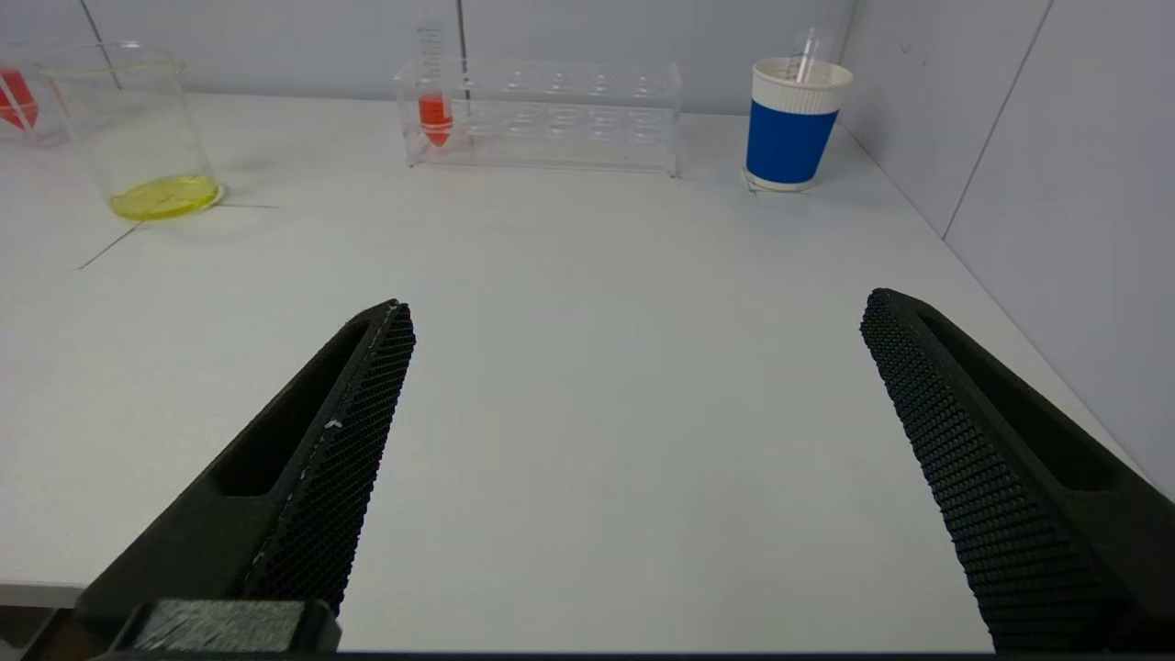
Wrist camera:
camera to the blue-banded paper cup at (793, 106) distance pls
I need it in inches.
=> 17.9in
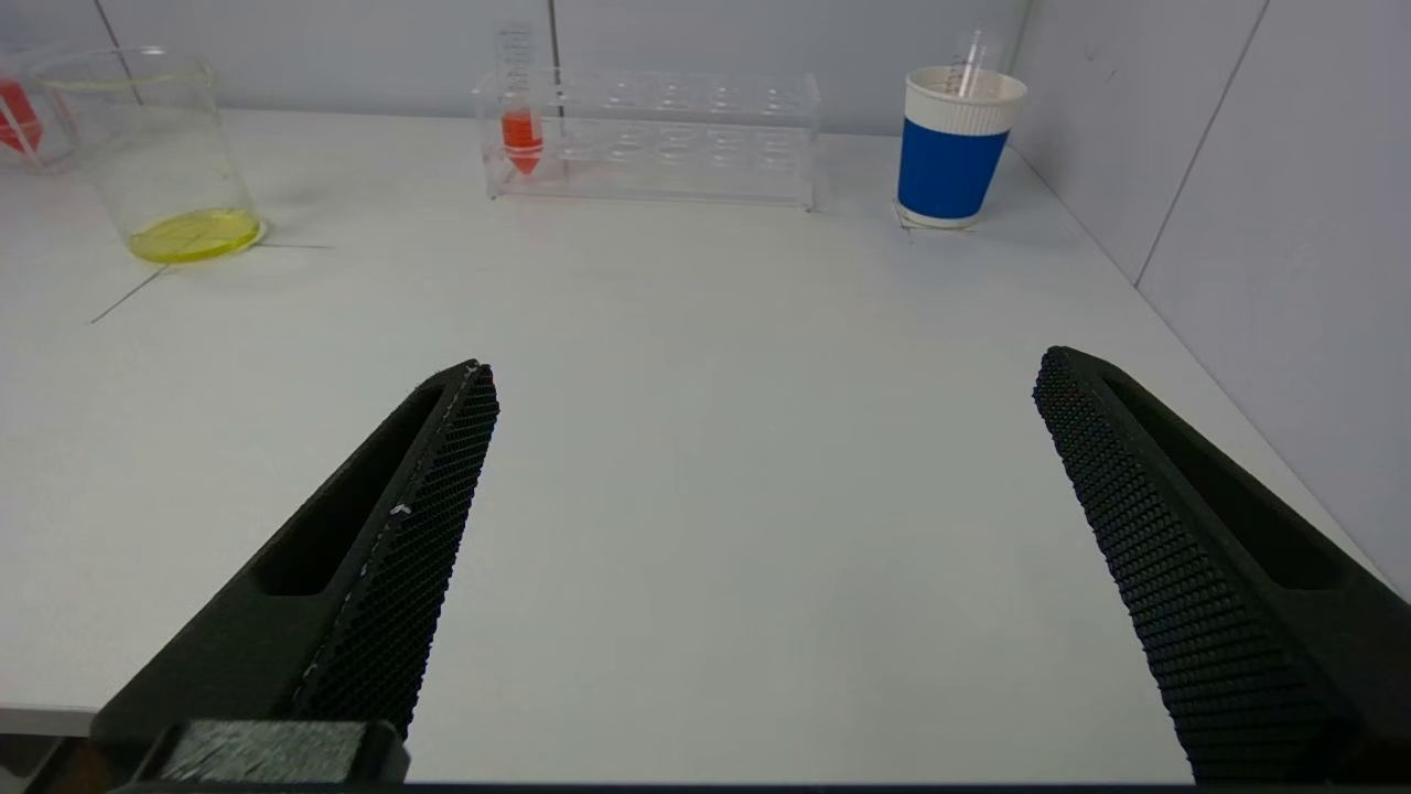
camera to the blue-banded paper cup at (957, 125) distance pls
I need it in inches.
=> 17.8in
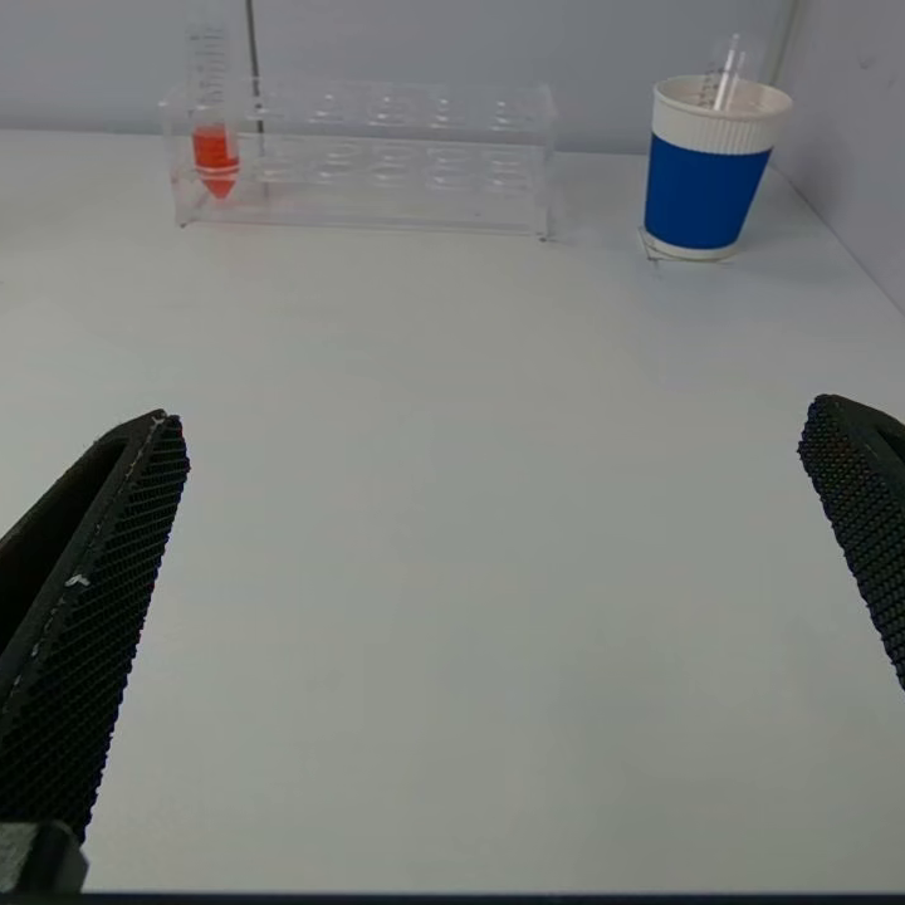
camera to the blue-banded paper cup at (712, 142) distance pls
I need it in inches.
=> 17.8in
